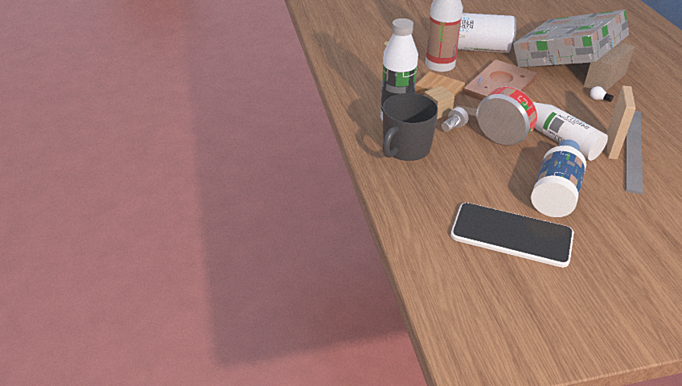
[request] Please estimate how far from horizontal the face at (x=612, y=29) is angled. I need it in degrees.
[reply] 65
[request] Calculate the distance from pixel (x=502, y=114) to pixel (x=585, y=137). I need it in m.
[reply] 0.12
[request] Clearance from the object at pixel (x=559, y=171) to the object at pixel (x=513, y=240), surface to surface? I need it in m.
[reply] 0.02
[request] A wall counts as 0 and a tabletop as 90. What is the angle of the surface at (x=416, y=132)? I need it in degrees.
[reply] 2
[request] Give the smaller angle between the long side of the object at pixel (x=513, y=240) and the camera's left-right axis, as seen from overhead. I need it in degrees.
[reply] 20
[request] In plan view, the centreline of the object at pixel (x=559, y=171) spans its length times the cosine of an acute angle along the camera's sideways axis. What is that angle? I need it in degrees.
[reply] 66
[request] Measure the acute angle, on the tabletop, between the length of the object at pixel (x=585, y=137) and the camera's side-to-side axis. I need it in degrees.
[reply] 52
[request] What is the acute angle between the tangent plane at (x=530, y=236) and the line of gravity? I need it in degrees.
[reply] 90
